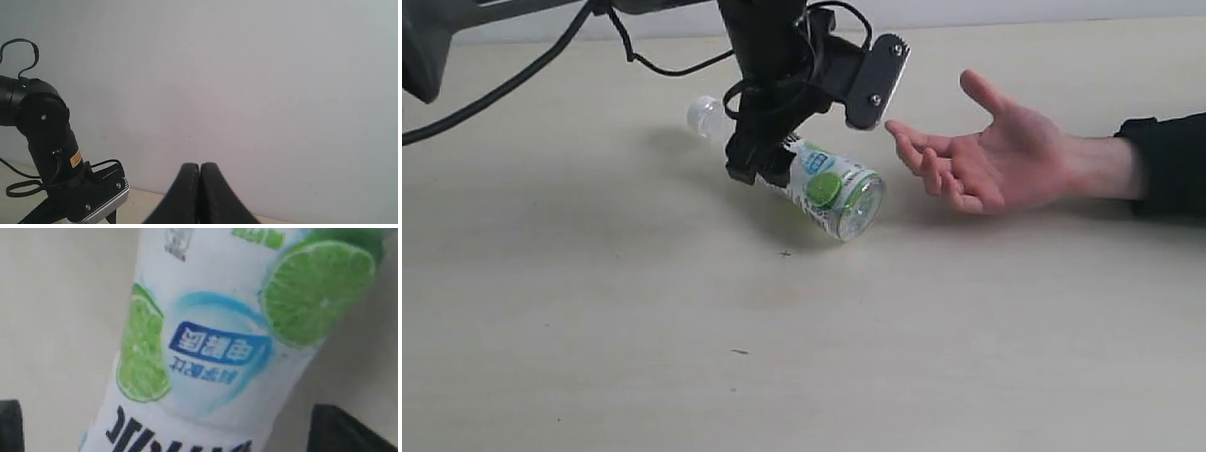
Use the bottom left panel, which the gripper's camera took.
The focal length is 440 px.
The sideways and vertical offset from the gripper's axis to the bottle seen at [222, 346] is 0.5in right and 0.9in up.
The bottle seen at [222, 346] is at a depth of 4.6in.
